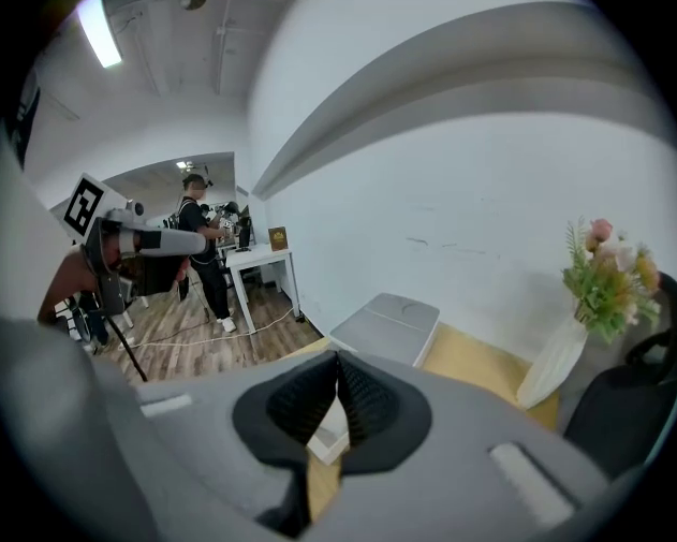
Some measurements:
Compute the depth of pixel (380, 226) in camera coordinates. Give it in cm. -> Approximately 62 centimeters.
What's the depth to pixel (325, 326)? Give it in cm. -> The depth is 131 centimeters.
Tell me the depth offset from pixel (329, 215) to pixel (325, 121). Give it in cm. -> Roughly -30 centimeters.
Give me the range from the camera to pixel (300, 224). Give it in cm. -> Estimated at 126 centimeters.
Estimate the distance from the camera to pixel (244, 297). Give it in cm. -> It's roughly 142 centimeters from the lens.
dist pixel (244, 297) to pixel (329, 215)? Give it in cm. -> That's roughly 117 centimeters.
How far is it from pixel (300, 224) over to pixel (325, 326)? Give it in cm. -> Looks like 86 centimeters.
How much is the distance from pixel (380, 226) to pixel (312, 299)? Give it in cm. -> I'd say 99 centimeters.
